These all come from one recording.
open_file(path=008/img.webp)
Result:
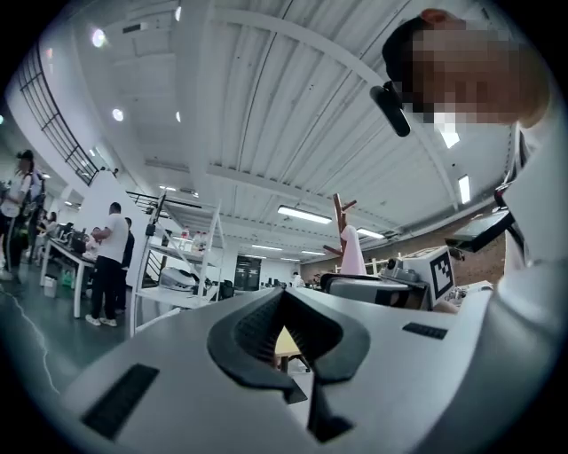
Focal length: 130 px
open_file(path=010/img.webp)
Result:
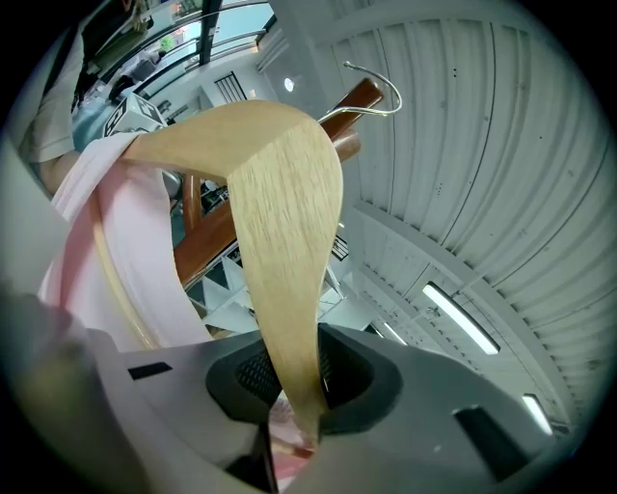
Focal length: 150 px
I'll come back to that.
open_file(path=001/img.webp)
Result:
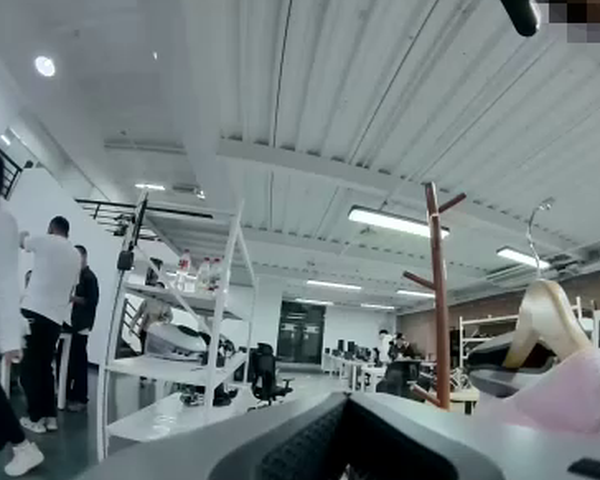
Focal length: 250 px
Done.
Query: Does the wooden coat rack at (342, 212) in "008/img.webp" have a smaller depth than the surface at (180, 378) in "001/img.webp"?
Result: Yes
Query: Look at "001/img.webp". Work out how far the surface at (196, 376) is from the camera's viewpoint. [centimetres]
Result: About 118 cm
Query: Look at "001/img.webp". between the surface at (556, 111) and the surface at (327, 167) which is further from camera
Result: The surface at (327, 167)
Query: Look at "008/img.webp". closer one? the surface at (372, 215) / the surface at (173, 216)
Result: The surface at (173, 216)
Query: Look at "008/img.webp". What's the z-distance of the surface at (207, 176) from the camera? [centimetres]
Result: About 192 cm
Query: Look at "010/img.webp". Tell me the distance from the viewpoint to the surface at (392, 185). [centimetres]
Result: About 139 cm
